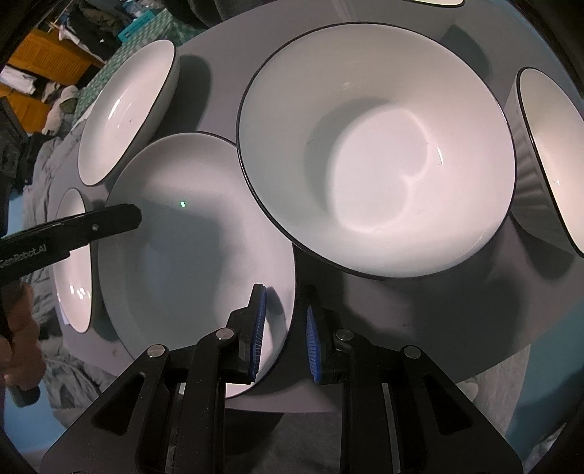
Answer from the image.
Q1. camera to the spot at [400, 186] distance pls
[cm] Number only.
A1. 10.9

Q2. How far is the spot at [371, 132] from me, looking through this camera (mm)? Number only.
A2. 113

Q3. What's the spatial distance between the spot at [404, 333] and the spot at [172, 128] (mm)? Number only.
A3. 216

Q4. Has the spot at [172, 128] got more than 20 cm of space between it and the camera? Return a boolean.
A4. false

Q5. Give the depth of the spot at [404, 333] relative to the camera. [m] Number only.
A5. 0.103

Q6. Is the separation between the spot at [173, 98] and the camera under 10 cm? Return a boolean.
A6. false

